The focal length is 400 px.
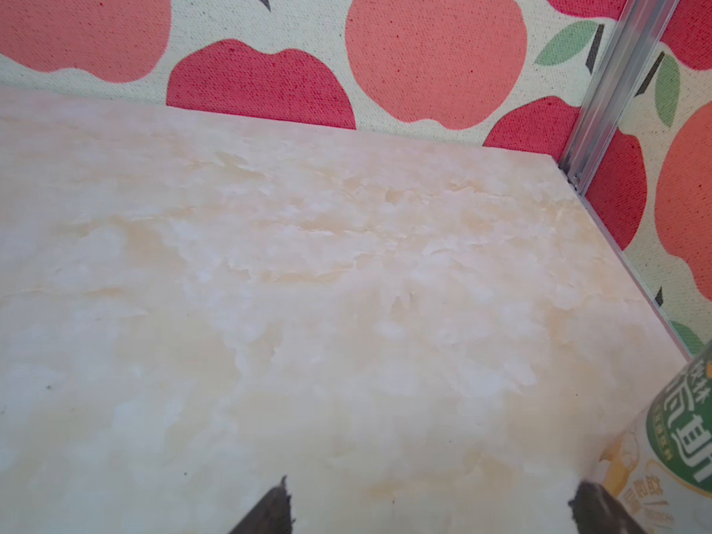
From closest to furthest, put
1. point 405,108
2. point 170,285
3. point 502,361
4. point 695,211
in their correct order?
1. point 502,361
2. point 170,285
3. point 695,211
4. point 405,108

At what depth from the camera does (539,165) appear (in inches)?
15.92

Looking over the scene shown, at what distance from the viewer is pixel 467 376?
0.710 ft

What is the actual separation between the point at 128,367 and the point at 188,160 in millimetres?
181

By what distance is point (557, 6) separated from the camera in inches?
14.74

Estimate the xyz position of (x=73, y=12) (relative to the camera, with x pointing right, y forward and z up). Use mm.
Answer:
(-236, 404, 205)

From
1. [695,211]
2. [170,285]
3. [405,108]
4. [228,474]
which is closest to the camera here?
[228,474]

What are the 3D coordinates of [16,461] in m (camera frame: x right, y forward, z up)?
(-0.130, 0.184, -0.073)

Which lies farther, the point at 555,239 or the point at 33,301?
the point at 555,239

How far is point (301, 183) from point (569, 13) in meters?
0.32

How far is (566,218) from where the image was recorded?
33.7 cm

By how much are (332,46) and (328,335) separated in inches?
11.75

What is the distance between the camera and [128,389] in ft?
0.68

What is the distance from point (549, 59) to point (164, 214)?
1.297ft

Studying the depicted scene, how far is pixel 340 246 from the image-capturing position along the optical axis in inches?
11.32

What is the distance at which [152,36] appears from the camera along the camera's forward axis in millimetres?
413

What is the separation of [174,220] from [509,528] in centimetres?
26.6

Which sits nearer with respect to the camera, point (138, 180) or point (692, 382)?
point (692, 382)

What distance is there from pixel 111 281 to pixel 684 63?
1.580ft

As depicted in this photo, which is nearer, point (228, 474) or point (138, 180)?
point (228, 474)

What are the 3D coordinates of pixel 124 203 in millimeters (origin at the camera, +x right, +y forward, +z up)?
(-149, 302, 39)

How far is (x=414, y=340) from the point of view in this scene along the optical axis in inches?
9.18

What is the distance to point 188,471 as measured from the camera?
18.1 cm
